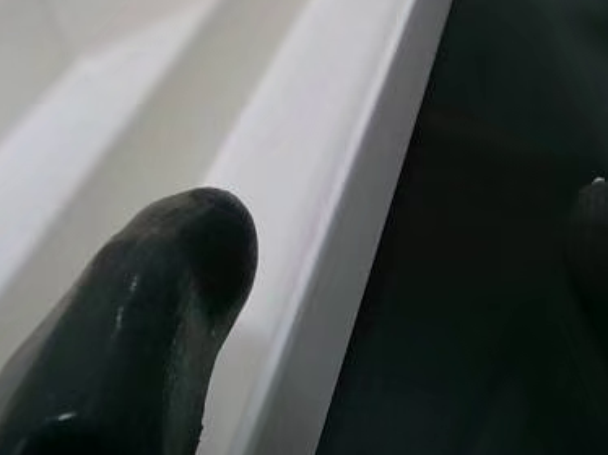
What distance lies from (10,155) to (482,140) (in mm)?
125

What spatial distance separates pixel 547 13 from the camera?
210mm

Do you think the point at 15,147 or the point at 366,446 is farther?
the point at 15,147

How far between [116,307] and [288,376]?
48 mm

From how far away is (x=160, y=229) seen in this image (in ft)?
0.269

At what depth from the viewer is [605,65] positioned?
18.5cm

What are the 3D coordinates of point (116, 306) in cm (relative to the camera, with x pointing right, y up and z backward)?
(-1.8, -0.8, -6.7)

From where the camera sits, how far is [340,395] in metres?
0.125

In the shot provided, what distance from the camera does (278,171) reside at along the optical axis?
0.160m

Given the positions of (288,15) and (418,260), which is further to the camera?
(288,15)

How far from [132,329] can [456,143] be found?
123mm

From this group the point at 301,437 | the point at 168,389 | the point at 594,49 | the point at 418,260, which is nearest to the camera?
the point at 168,389

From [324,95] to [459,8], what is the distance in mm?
74

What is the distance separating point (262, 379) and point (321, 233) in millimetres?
26

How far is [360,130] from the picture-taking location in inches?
5.50

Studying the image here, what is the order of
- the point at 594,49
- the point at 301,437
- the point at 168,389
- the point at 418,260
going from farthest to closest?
the point at 594,49 > the point at 418,260 > the point at 301,437 > the point at 168,389

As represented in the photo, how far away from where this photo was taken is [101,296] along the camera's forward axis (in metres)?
0.068

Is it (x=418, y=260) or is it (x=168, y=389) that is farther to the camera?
(x=418, y=260)

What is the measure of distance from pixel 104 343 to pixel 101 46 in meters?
0.171

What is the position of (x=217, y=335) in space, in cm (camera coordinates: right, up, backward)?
(-1.1, -1.4, -8.6)

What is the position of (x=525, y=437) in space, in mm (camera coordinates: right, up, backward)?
(37, -35, -111)

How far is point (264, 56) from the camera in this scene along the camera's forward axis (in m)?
0.195

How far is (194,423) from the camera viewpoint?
0.243 ft
